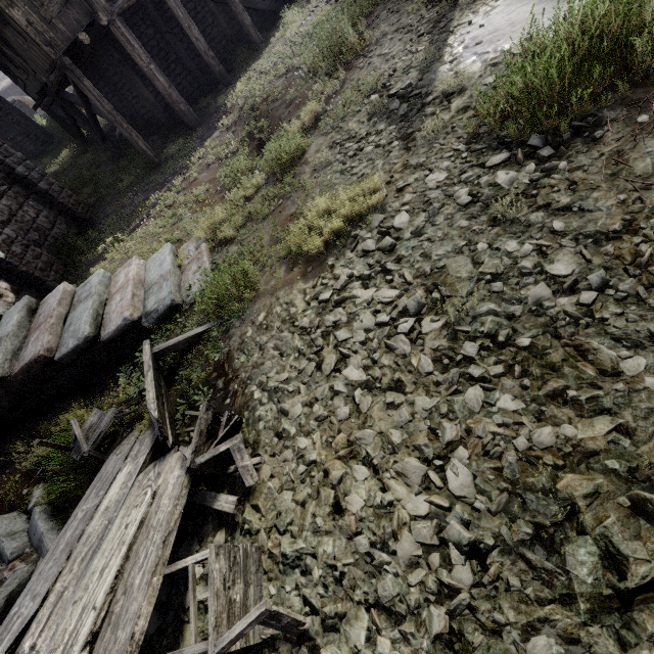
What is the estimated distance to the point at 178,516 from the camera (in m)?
3.00

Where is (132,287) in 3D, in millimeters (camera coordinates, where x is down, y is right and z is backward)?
(-770, -3809, -6398)

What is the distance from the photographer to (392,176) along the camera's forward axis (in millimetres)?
4680

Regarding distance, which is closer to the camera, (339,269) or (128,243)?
(339,269)

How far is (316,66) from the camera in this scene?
8914mm

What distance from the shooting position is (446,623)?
2.05 m

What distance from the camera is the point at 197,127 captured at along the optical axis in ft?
45.1

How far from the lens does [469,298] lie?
301cm

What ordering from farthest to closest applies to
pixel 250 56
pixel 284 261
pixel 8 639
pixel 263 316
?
1. pixel 250 56
2. pixel 284 261
3. pixel 263 316
4. pixel 8 639

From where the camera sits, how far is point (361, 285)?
3939mm

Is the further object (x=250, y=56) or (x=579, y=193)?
(x=250, y=56)

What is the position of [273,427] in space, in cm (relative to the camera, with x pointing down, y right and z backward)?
(109, -58, -354)

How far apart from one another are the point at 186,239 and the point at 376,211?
5773 mm

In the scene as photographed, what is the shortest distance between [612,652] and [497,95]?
5058mm

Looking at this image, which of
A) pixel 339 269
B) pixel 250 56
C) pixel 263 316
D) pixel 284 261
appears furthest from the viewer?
pixel 250 56

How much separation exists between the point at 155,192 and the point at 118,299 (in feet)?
22.6

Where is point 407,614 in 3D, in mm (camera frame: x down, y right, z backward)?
(1914, 534, -2176)

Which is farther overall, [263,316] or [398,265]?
[263,316]

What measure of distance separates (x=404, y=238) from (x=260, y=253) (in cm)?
263

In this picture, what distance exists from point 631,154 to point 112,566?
19.1 ft

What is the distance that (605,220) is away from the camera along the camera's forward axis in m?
2.81

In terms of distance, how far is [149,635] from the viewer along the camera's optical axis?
3047mm

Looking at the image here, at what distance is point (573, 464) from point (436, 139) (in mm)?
4314
